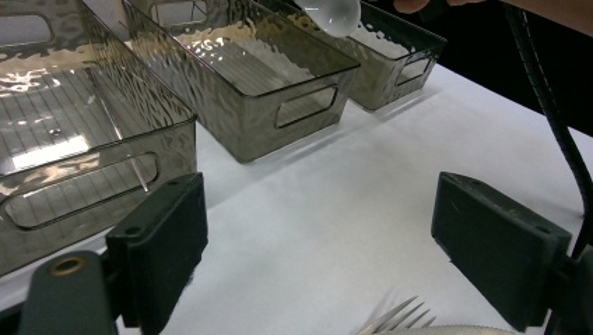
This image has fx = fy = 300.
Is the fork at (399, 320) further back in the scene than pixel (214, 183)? no
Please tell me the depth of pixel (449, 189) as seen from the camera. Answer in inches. 3.5 in
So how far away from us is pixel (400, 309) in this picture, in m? 0.219 m
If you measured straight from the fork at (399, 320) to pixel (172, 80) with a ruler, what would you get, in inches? 12.5 in
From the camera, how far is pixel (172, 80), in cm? 33.6 cm
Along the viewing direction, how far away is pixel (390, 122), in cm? 39.9 cm
